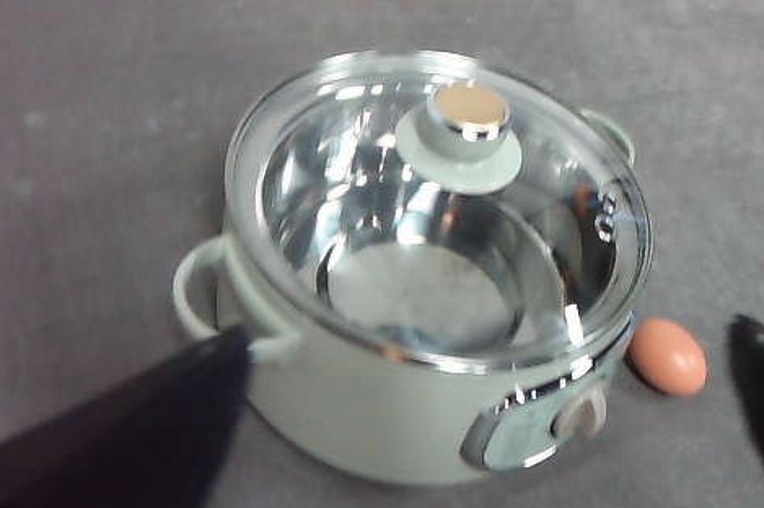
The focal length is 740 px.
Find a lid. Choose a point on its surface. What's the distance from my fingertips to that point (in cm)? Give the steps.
Where the fingertips would meet: at (490, 344), depth ≈ 13.3 cm
Lid: at (437, 210), depth ≈ 51.9 cm
Ahead = object depth - fingertip depth = 51.9 - 13.3 = 38.6 cm
Right of the fingertips ≈ -3.7 cm
Down from the fingertips ≈ -1.6 cm
Straight-line distance = √(ahead² + right² + down²) = √(38.6² + (-3.7)² + (-1.6)²) = 38.8 cm
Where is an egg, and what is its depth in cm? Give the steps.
Location: (665, 355)
Edge pixels: (646, 380), (691, 335)
Size in pixels = √((691 - 646)² + (380 - 335)²) = 64 px
Actual size ≈ 4.4 cm
Depth = focal length × actual size / size in pixels = 740 × 4.4 / 64 = 50.9 cm
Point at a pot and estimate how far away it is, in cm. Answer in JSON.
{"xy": [430, 254], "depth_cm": 52.3}
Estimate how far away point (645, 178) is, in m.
0.685
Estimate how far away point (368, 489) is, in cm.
42.6
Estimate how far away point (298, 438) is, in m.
0.398
